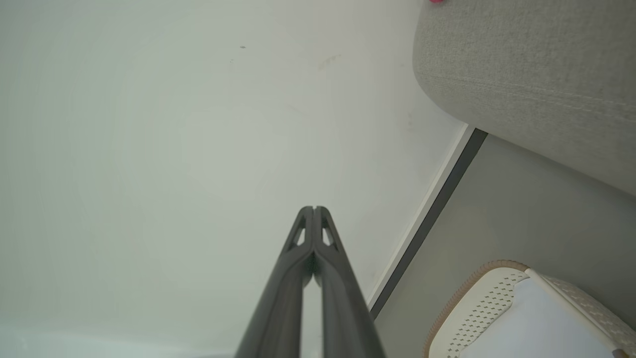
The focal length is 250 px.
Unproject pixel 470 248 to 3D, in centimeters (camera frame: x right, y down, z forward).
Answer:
(37.6, 12.5, 57.7)

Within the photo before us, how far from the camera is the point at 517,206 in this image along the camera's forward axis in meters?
0.49

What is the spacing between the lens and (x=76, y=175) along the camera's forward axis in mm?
540

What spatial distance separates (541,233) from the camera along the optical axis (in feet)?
1.42

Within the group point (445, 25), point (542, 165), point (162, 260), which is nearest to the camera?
point (445, 25)

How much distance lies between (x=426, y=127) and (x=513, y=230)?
11.47 inches

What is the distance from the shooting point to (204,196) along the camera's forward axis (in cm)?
59.9

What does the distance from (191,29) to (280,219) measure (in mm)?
449

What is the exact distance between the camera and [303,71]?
1.595 feet

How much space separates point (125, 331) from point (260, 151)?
0.83m

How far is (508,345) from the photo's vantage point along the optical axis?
0.40 meters

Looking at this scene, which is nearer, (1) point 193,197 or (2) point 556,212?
(2) point 556,212

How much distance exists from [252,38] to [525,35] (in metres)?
0.43

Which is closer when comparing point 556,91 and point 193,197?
point 556,91

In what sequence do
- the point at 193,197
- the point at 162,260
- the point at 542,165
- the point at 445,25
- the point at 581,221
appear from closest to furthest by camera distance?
the point at 445,25
the point at 581,221
the point at 542,165
the point at 193,197
the point at 162,260

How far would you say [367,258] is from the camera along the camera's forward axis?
757 millimetres

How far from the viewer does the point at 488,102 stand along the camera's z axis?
0.783 feet

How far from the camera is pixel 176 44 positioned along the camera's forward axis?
0.44 meters

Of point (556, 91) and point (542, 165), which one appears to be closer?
point (556, 91)

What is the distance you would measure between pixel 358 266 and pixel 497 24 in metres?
0.68

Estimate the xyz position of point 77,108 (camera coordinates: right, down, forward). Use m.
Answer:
(-0.495, -0.184, 0.474)

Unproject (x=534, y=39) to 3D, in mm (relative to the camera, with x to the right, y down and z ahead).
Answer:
(162, -118, 167)

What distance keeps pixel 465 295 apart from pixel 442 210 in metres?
0.33
